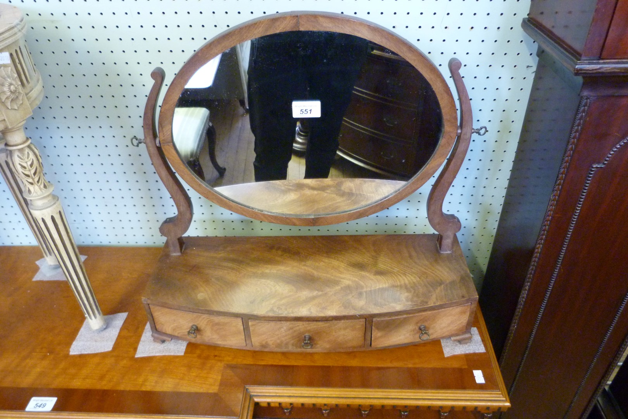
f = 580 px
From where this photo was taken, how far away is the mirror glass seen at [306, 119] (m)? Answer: Around 0.931 metres.
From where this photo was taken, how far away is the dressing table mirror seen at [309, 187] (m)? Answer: Around 1.014 metres.
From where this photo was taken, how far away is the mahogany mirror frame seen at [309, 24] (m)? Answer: Around 0.838 metres.
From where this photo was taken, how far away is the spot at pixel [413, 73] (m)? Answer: Around 0.889 metres.
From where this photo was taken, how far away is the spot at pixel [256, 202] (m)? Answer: Around 1.031 metres.
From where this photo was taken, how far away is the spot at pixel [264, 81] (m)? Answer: Around 0.896 metres.
